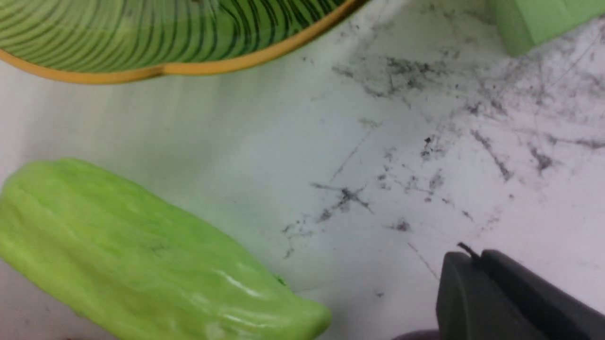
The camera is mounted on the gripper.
Query: depth from camera for the spot at (287, 157)
Tell me briefly.
Result: 166 mm from the camera.
Query: depth of the spot at (478, 92)
Tell me briefly.
Result: Maybe 142 mm.
Query: Estimate how far the spot at (102, 199) lies from the spot at (576, 271) in the physical scene. Tell me briefly.
Result: Looks like 165 mm.
Query: What distance separates the spot at (226, 242) from the camera? Tell me briefly.
Result: 153 mm from the camera.
Query: Can you tell how far the spot at (576, 271) is from the camera? Tell me briefly.
Result: Depth: 141 mm.
Query: Tell me if the spot at (411, 116) is nearer to the camera than 290 mm.
Result: yes
Query: The spot at (287, 157) and the spot at (319, 317): distance? Tell me briefly.
Result: Somewhere around 60 mm.
